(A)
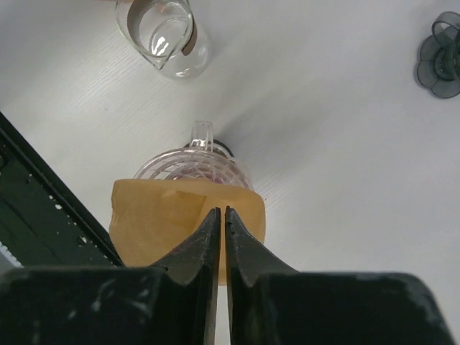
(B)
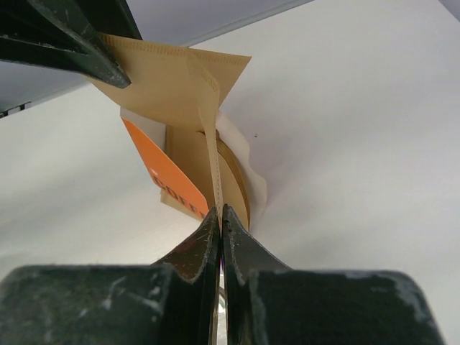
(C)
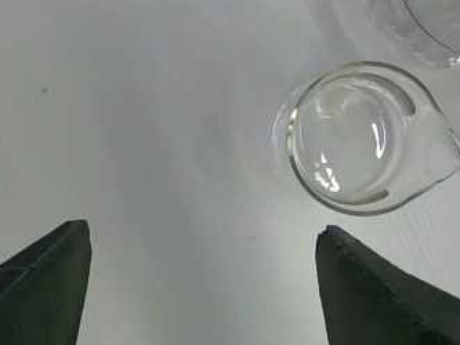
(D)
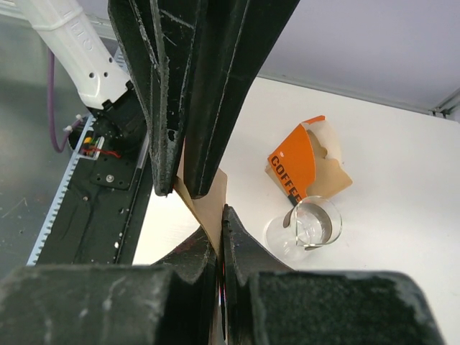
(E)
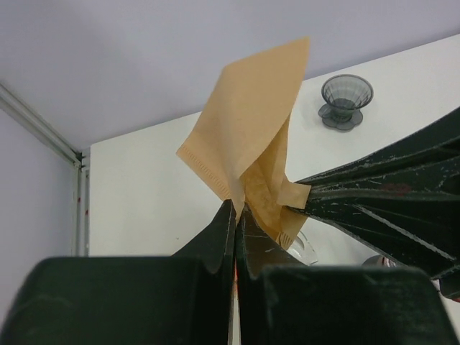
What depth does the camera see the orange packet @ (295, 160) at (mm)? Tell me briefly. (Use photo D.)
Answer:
I'd say 499 millimetres.
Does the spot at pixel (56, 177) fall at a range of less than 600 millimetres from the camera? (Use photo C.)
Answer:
Yes.
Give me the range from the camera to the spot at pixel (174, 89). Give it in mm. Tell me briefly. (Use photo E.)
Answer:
Maybe 674 millimetres.
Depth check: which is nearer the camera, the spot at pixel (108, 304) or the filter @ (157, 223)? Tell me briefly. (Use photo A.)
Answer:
That would be the spot at pixel (108, 304).
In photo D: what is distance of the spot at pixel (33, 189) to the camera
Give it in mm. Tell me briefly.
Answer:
The depth is 483 millimetres.
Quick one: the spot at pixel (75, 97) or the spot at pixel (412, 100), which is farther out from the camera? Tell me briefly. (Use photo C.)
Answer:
The spot at pixel (75, 97) sits farther back.
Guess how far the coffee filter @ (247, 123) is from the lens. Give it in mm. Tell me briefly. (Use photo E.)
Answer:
Maybe 121 millimetres.
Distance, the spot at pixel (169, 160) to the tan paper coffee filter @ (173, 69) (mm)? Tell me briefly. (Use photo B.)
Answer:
93 millimetres or so.
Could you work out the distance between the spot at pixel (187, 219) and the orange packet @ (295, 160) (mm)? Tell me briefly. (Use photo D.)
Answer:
Just about 219 millimetres.
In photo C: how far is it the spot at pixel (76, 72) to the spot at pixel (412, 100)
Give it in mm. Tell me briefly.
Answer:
Just about 243 millimetres.
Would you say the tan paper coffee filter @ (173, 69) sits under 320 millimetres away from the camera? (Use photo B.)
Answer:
Yes.
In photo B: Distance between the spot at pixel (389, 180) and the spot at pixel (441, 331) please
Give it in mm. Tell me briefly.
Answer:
It's about 152 millimetres.
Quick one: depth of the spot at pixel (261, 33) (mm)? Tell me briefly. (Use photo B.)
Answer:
About 430 millimetres from the camera.
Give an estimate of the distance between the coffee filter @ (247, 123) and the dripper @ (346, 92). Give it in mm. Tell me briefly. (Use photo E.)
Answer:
It's about 591 millimetres.
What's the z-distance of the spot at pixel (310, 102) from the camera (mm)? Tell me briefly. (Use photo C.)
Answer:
Maybe 384 millimetres.
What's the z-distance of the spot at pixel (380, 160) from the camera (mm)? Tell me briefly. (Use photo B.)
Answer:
It's about 331 millimetres away.
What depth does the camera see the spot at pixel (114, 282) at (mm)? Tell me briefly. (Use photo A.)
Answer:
The depth is 32 millimetres.
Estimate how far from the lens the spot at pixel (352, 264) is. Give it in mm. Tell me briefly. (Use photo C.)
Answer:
Maybe 116 millimetres.
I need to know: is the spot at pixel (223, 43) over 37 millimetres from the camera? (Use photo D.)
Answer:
Yes.
